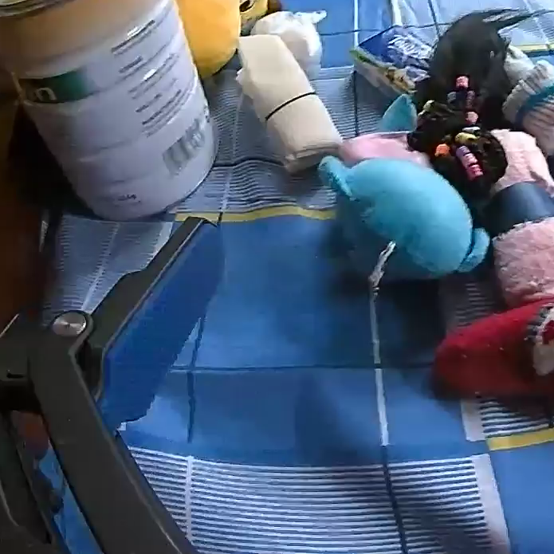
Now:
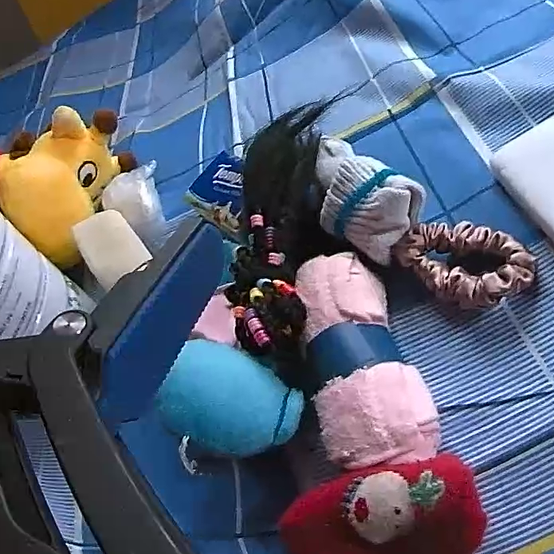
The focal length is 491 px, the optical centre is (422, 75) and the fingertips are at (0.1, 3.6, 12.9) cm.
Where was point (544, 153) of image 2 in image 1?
out of view
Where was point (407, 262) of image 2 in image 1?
out of view
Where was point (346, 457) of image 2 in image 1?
[532, 287]
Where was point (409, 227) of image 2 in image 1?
out of view
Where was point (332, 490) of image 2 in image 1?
[520, 315]
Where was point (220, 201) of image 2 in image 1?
[396, 63]
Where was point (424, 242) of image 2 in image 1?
out of view
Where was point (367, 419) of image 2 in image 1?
out of view
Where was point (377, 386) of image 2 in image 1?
out of view
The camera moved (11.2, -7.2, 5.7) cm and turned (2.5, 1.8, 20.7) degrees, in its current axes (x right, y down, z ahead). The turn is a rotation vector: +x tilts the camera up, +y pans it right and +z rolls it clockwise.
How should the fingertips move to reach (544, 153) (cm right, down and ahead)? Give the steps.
In image 1: out of view, so can't triangulate
Depth by eye ≈ 28.2 cm
Right of the camera ≈ 7.2 cm
Down from the camera ≈ 4.6 cm
From the fingertips = (right, down, depth) − fingertips = (7.2, 4.6, 28.2) − (0.1, 3.6, 12.9) = (7.1, 1.0, 15.3) cm
Between the fingers? no
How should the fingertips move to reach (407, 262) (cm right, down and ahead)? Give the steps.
In image 1: out of view, so can't triangulate
Depth by eye ≈ 25.3 cm
Right of the camera ≈ -0.8 cm
Down from the camera ≈ 10.2 cm
From the fingertips = (right, down, depth) − fingertips = (-0.8, 10.2, 25.3) − (0.1, 3.6, 12.9) = (-0.9, 6.6, 12.4) cm
Between the fingers? no
